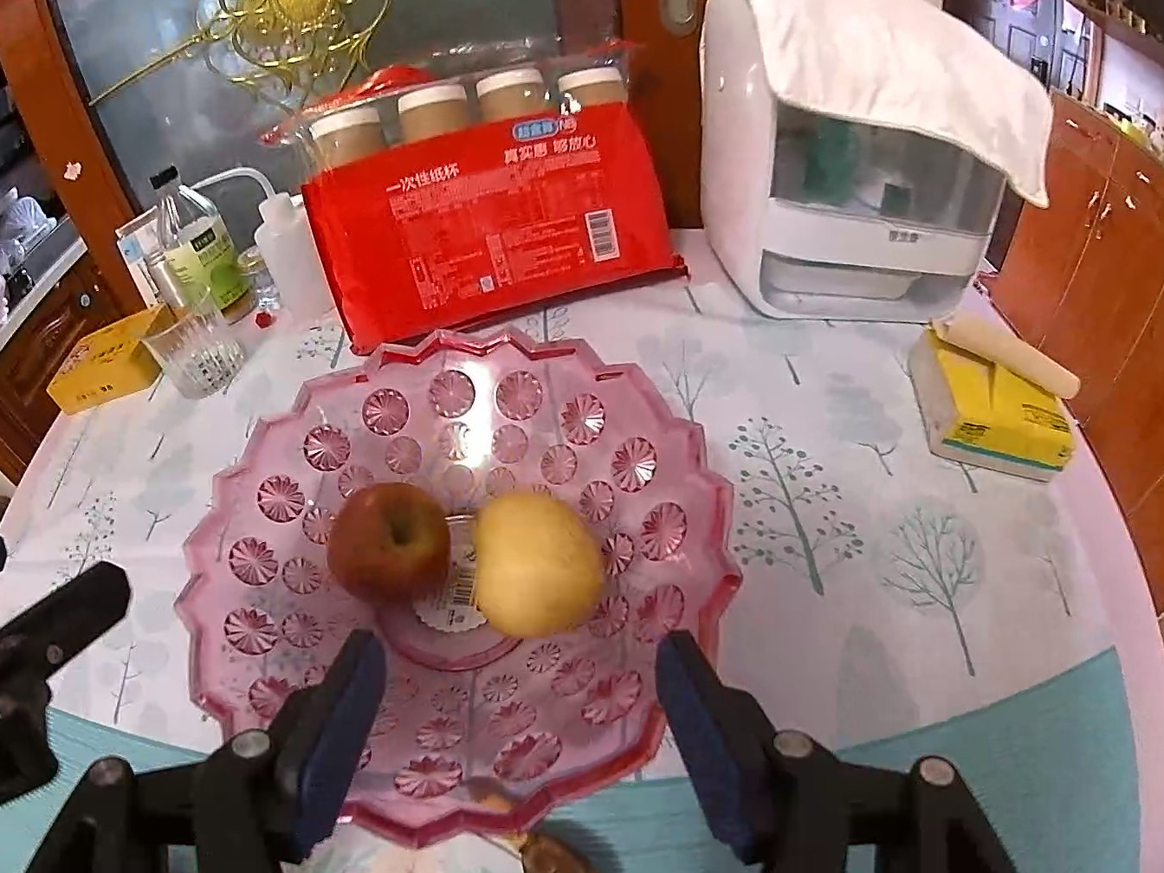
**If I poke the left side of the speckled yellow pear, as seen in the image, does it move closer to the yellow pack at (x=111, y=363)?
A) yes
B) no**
B)

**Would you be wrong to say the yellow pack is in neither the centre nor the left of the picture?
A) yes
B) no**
A)

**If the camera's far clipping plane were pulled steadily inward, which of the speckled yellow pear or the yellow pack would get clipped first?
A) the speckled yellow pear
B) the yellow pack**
B)

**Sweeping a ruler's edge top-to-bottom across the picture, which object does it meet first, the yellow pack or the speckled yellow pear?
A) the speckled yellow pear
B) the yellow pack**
B)

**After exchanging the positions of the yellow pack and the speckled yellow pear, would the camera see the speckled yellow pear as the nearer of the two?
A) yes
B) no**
B)

